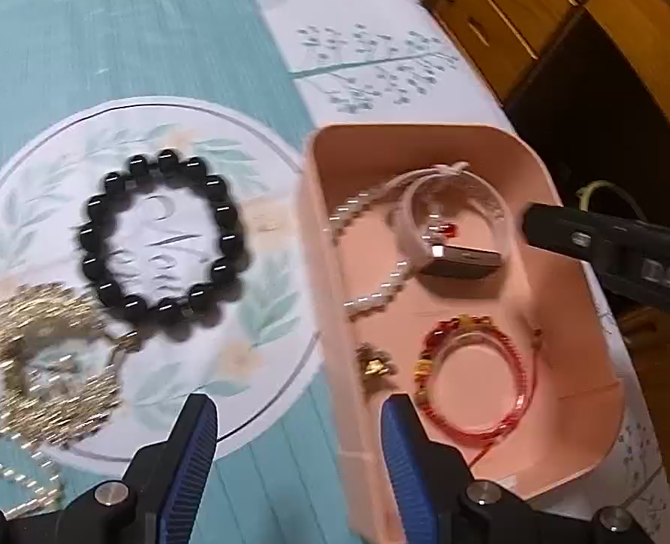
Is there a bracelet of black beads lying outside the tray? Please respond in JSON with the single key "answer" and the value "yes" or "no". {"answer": "yes"}
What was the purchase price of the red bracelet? The price of the red bracelet cannot be determined from the photo.
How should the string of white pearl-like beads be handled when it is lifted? Gently, without pulling the strand.
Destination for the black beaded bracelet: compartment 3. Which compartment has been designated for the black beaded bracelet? Compartment 3.
How far into the scene is the white-strap watch at pixel column 462, row 259, counting from the camera? 21.9 cm
i need the depth for the pink tray at pixel column 574, row 453 19.7 cm
Which lies at the greater depth: the surface at column 499, row 241 or the surface at column 137, row 273? the surface at column 499, row 241
